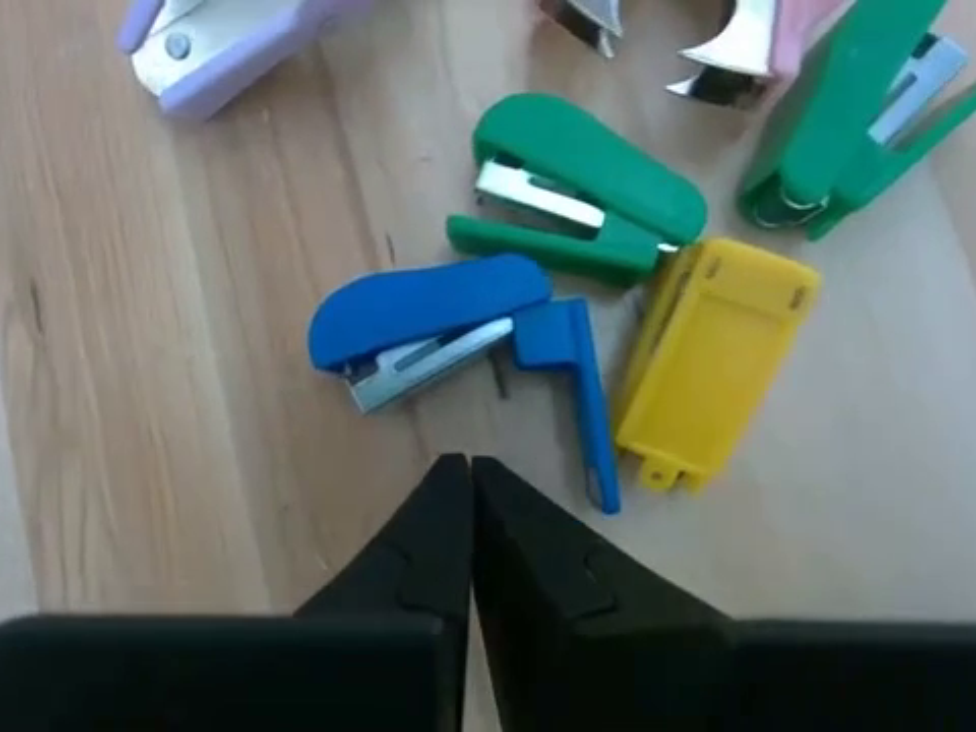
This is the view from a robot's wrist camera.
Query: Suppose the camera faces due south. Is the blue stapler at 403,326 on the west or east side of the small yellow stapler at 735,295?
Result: East.
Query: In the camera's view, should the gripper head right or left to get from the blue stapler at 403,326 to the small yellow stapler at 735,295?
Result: Right.
